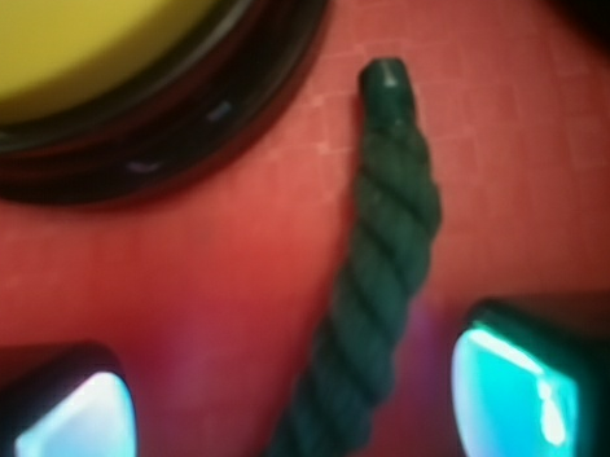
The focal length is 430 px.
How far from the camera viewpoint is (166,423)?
0.083m

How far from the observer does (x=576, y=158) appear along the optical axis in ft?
0.282

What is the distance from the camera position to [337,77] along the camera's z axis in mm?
86

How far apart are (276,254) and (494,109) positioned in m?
0.053

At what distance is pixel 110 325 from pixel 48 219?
0.025 meters

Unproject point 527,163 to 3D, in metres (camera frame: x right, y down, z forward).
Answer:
(0.045, -0.013, 0.086)

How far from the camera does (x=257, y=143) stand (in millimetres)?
85

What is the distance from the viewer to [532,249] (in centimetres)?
8.5

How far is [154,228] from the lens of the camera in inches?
3.30

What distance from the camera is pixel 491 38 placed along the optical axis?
8.6 cm

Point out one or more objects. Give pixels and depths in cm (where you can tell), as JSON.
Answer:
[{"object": "yellow button", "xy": [65, 3], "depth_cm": 4.9}, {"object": "rope", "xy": [384, 286]}]

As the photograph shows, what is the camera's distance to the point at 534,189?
0.086 m

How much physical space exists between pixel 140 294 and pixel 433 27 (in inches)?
3.17

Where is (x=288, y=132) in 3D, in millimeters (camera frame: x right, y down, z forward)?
(-3, -19, 85)

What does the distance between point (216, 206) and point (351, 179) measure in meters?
0.027
